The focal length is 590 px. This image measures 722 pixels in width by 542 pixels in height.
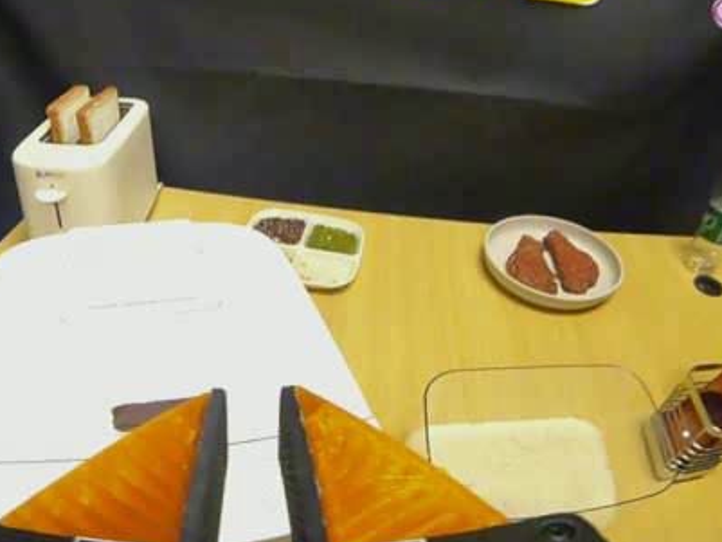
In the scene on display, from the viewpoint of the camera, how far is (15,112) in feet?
2.456

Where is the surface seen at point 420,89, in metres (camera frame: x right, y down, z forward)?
(0.089, -0.286, 0.770)

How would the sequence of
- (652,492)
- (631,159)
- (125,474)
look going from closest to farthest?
(125,474) < (652,492) < (631,159)

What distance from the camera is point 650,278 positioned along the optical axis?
0.703 m

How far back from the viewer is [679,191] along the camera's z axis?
2.805 feet

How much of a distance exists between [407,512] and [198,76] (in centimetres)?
76.7

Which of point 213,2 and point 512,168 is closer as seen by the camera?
point 213,2

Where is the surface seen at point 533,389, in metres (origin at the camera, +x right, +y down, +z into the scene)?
(0.164, 0.133, 0.521)

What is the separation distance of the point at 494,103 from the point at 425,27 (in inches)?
6.32

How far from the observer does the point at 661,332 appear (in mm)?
605

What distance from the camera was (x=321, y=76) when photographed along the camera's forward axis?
75.2 centimetres

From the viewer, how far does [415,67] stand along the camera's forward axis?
75.5 cm

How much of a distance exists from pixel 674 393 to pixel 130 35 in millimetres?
824

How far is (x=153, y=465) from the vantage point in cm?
11.3

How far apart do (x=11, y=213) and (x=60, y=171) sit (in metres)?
0.469

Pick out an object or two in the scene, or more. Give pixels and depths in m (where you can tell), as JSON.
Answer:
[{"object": "white toaster", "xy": [87, 168], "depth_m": 0.510}, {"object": "bottle", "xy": [721, 211], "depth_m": 0.664}, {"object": "white rice cooker", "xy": [134, 337]}, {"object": "dark button", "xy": [143, 413]}, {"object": "wooden table", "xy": [420, 328], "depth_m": 0.593}, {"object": "two-part dish", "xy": [306, 243], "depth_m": 0.691}]

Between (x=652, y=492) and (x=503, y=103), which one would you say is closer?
(x=652, y=492)

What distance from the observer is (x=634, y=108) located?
0.791m
